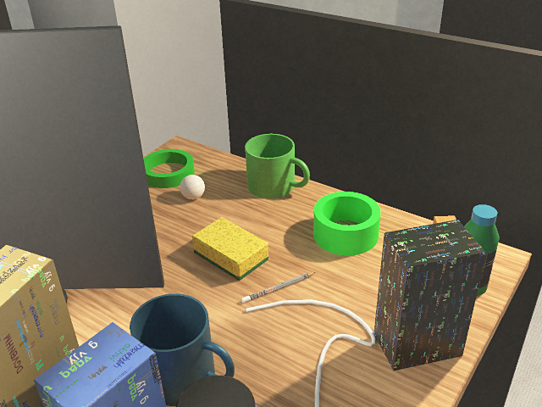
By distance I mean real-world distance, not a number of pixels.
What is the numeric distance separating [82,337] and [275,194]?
410 mm

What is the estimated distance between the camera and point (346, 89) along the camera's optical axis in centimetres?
119.8

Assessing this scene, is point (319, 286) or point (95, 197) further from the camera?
point (319, 286)

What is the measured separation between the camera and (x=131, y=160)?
65.8 centimetres

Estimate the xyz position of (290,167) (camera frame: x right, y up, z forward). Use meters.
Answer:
(0.034, 0.061, 1.053)

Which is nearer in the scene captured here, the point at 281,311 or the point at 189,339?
the point at 189,339

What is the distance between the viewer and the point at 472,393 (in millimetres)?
1421

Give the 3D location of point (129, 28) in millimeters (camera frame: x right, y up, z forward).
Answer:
(-408, 503, 1754)

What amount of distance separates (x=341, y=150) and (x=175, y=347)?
63.0cm

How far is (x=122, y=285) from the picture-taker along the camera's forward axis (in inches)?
30.10

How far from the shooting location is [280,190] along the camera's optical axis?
1.062 metres

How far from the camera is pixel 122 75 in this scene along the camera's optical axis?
0.601m

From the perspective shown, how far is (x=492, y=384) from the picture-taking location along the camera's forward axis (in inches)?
54.08

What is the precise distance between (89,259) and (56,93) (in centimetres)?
21.9

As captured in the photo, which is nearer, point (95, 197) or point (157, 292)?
point (95, 197)

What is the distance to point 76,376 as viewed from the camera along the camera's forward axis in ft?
1.793

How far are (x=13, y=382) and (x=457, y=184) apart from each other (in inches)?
34.36
